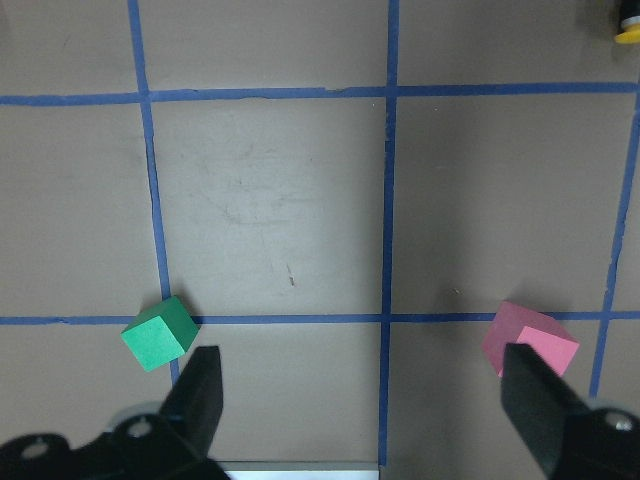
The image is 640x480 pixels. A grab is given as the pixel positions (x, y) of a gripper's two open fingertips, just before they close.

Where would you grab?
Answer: [[125, 318], [203, 337]]

